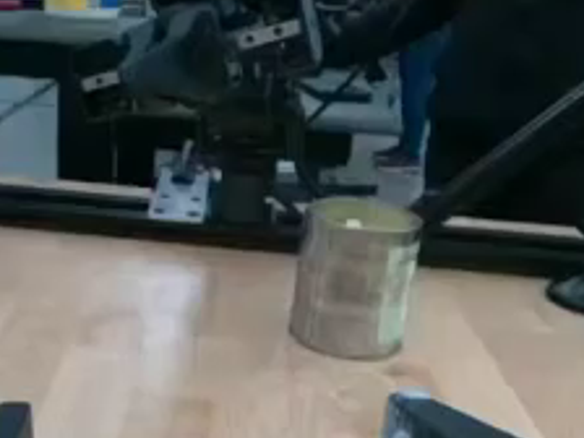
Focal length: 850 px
spatial distance the spot at column 113, row 40 to the spot at column 504, row 259 (inches): 16
spatial distance the spot at column 574, row 19 to the spot at column 238, row 168 (inches): 16
spatial distance the spot at column 345, row 361 to the spot at column 121, row 410 (inches): 7
the spot at column 574, row 19 or the spot at column 238, row 168 farther away: spot at column 574, row 19
